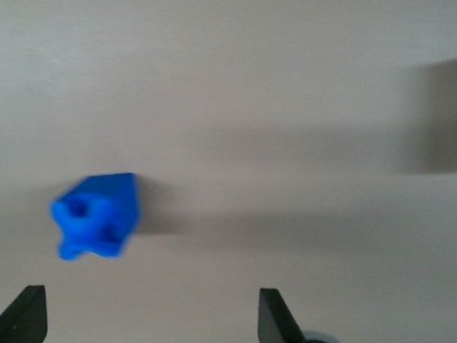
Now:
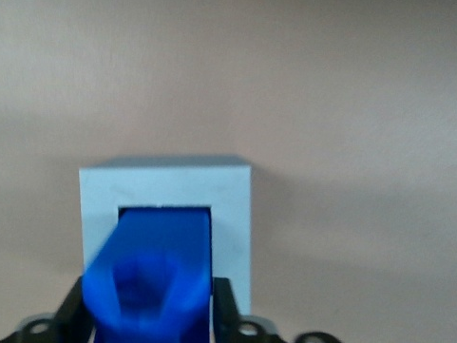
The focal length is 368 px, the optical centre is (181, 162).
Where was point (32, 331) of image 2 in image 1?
on the gripper
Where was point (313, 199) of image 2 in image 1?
out of view
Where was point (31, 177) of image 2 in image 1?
[394, 107]
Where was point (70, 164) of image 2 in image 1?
[430, 89]
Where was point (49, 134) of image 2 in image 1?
[408, 66]
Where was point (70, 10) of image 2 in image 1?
out of view
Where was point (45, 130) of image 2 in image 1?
[403, 64]
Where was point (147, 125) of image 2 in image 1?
out of view
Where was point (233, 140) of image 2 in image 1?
out of view
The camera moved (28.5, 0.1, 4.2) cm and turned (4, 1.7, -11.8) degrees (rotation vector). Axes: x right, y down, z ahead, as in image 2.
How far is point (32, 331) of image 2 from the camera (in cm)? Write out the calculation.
Same point in image 1: it moves with the camera, so can't triangulate
Depth by eye ≈ 10.4 cm
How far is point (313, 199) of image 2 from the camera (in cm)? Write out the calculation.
Same point in image 1: out of view, so can't triangulate
Depth by eye ≈ 26.0 cm
